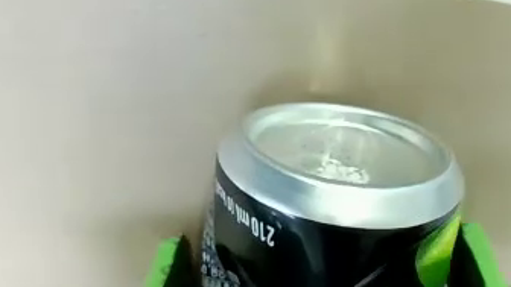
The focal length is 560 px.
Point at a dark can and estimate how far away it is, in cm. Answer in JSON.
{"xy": [332, 220], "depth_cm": 9.6}
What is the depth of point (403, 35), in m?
0.127
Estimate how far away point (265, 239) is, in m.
0.100
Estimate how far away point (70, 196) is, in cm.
13.3
